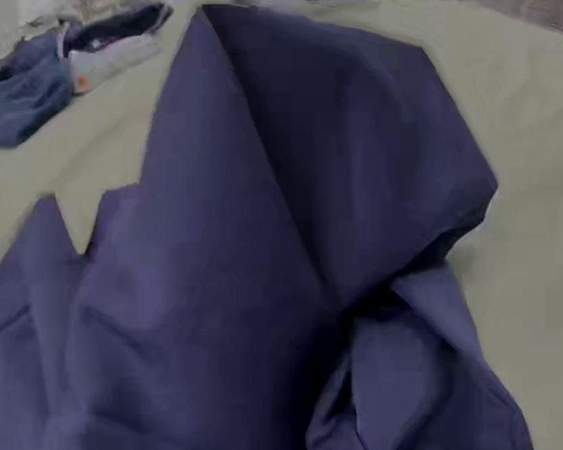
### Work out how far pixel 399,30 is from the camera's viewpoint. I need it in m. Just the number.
0.431

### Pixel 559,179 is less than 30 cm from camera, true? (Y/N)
Y.

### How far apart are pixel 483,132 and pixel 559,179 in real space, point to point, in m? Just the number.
0.064

